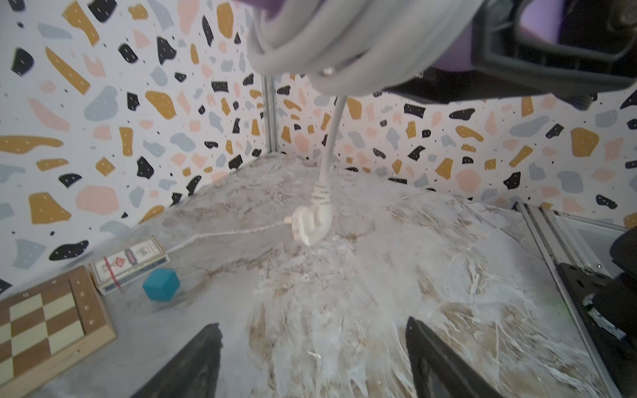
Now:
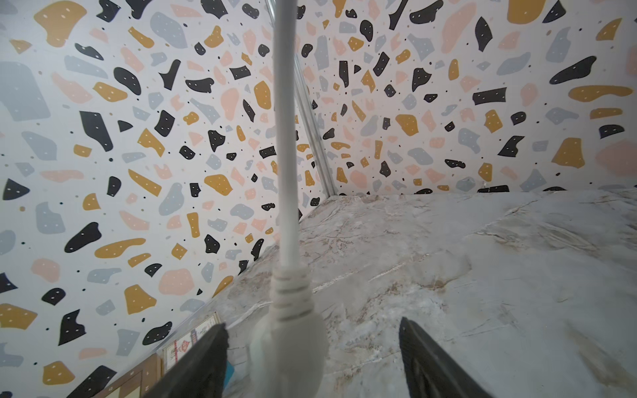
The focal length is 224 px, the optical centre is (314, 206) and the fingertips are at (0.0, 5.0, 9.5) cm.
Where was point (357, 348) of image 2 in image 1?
[292, 272]
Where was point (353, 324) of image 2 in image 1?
[289, 256]
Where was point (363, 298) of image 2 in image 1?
[299, 239]
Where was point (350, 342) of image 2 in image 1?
[287, 268]
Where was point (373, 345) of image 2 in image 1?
[304, 271]
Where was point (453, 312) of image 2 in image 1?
[359, 255]
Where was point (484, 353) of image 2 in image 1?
[372, 278]
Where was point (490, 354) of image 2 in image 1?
[375, 279]
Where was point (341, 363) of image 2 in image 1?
[279, 281]
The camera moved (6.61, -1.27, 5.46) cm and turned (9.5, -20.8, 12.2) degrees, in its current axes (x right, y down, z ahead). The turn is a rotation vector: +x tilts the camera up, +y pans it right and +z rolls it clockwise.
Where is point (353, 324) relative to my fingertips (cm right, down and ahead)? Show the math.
Match in image 1: (289, 256)
Lens distortion: small
Corrected for the turn = (289, 256) rotated by (-9.5, 20.8, -12.2) degrees = (389, 295)
Disparity in x = 389 − 353 = 36 px
Pixels from centre = 389 − 314 = 75 px
Depth = (focal length × move right − pixels from centre × move ahead) ÷ disparity = (224 × 6.61 − 75 × 5.46) ÷ 36 = (1480.64 − 409.5) ÷ 36 = 1071.14 ÷ 36 = 29.8 cm
Right of the camera ≈ 5.1 cm
Down from the camera ≈ 14.6 cm
From the fingertips = (right, down, depth) − fingertips = (5.1, 14.6, 29.8) − (0.0, 5.0, 9.5) = (5.1, 9.6, 20.3) cm
Between the fingers? no
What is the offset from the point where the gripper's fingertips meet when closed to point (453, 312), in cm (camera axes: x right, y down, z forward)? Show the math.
Match in image 1: (359, 255)
Lens distortion: small
Corrected for the turn = (359, 255) rotated by (-9.5, 20.8, -12.2) degrees = (477, 285)
Disparity in y = 285 − 312 = -27 px
Pixels from centre = 285 − 206 = 79 px
Depth = (focal length × move down − pixels from centre × move ahead) ÷ disparity = (224 × (-1.27) − 79 × 5.46) ÷ (-27) = (-284.48 − 431.34) ÷ (-27) = -715.82 ÷ (-27) = 26.5 cm
Right of the camera ≈ 16.5 cm
Down from the camera ≈ 11.8 cm
From the fingertips = (right, down, depth) − fingertips = (16.5, 11.8, 26.5) − (0.0, 5.0, 9.5) = (16.5, 6.8, 17.0) cm
Between the fingers? no
